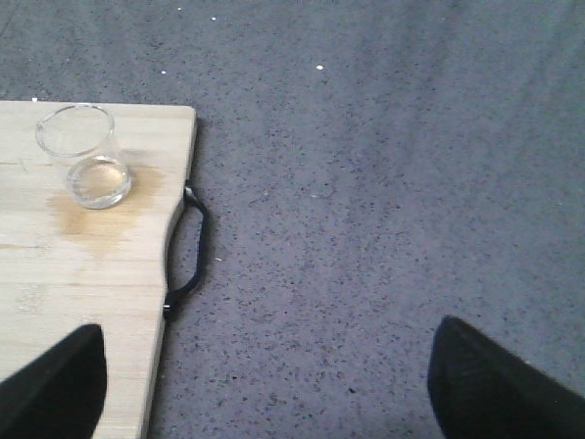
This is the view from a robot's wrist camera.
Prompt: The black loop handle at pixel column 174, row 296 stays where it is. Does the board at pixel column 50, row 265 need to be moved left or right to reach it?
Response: Right

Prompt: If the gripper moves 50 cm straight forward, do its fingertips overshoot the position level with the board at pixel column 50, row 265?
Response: Yes

